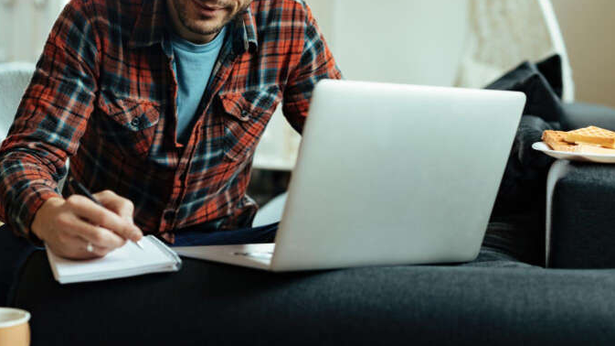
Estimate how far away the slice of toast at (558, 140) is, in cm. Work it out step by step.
Edges: (542, 142), (576, 144)
True span ~ 5.3 cm
Span in the image = sqrt((576 - 542)**2 + (144 - 142)**2) = 34 px
Focal length ~ 940 px
Depth = focal length * true span / span in the image = 940 * 5.3 / 34 = 146.5 cm
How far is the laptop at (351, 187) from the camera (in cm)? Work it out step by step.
Edges: (176, 249), (525, 100)
True span ~ 42.9 cm
Span in the image = sqrt((525 - 176)**2 + (249 - 100)**2) = 379 px
Depth = focal length * true span / span in the image = 940 * 42.9 / 379 = 106.4 cm
